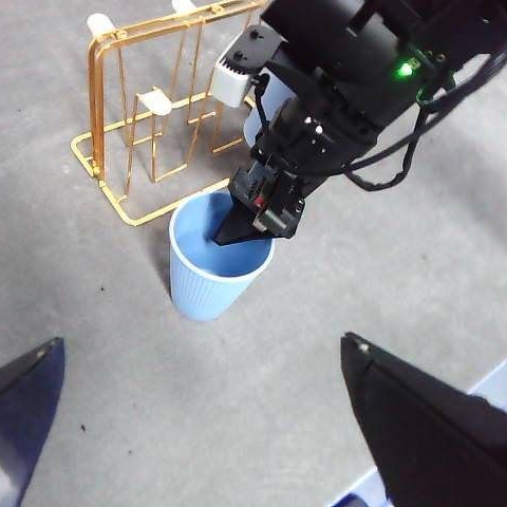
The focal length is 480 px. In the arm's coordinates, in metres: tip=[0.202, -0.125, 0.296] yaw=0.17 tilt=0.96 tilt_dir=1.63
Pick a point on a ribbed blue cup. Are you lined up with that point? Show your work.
Ribbed blue cup: pixel (198, 290)
Where the gripper would land if lowered vertically: (149, 497)
Error right in the image ≈ 0.027 m
Error up in the image ≈ 0.140 m
Image right, in the arm's axes = (cos(yaw), sin(yaw)) = (cos(0.17), sin(0.17)) = (0.986, 0.169)
Image up, in the arm's axes = (-sin(yaw), cos(yaw)) = (-0.169, 0.986)
Move = error right × image right + error up × image up = 0.027 × (0.986, 0.169) + 0.140 × (-0.169, 0.986) = (0.003, 0.143) m
New position = tip + move = (0.202, -0.125) + (0.003, 0.143) = (0.205, 0.018) m
Length of the move = √(0.003² + 0.143²) = 0.143 m
Lined up (within 0.02 m)? 0.143 ≥ 0.02, so no
